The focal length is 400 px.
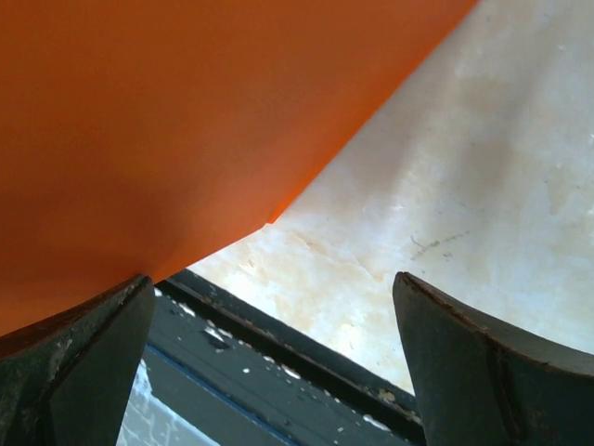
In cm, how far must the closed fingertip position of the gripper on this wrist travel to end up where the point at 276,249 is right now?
10.3

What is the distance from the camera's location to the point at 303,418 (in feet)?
0.94

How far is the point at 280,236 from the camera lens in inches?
9.71

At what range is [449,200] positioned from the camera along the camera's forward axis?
7.66 inches

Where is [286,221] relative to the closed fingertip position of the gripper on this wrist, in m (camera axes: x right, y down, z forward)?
(0.002, -0.022, 0.092)

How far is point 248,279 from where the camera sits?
0.888ft

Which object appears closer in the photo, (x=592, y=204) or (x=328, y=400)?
(x=592, y=204)

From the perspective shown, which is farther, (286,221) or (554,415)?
(286,221)

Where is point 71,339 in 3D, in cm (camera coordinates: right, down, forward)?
(-5.1, 2.6, 8.8)

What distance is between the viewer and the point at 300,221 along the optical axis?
9.32 inches

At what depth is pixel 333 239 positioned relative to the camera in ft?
0.76

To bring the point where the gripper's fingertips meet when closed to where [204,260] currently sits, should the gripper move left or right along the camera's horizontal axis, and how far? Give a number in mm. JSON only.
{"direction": "left", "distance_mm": 57}

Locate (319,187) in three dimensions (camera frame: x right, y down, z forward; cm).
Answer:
(1.2, -2.0, 22.3)

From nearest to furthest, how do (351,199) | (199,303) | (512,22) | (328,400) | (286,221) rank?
(512,22) < (351,199) < (286,221) < (328,400) < (199,303)

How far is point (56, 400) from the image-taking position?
80mm

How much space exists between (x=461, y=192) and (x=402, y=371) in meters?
0.11

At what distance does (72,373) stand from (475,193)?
0.569 feet

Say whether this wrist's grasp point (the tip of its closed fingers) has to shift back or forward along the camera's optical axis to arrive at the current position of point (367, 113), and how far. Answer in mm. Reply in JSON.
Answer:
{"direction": "forward", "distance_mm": 44}

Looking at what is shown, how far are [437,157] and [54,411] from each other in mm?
175

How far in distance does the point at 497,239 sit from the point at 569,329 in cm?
5.3

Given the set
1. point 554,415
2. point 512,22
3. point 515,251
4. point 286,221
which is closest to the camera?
point 554,415

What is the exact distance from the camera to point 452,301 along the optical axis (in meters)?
0.11

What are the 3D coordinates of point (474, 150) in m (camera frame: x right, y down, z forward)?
(0.080, -0.032, 0.183)

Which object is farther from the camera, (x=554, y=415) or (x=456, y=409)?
(x=456, y=409)

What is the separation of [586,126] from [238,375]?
26.5 centimetres

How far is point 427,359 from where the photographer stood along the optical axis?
0.381 feet

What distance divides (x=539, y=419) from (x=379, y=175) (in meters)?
0.15
